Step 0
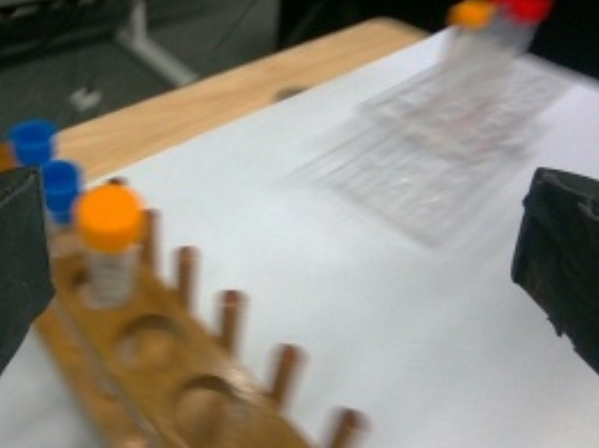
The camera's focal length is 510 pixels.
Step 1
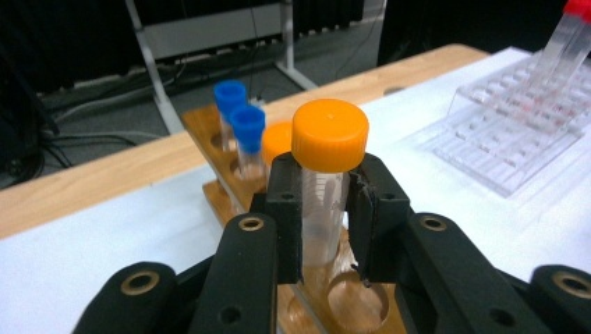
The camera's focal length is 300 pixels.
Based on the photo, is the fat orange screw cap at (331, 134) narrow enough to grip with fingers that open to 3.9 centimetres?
Yes.
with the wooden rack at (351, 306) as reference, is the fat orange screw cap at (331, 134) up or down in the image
Up.
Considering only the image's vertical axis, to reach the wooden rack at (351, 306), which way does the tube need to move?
Down.
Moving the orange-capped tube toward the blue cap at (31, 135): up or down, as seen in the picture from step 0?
Up.
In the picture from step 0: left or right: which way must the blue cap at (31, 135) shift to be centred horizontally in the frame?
Right.
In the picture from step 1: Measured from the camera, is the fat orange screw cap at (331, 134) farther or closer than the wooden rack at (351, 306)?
Closer.
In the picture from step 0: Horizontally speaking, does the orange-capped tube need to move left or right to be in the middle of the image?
Right.
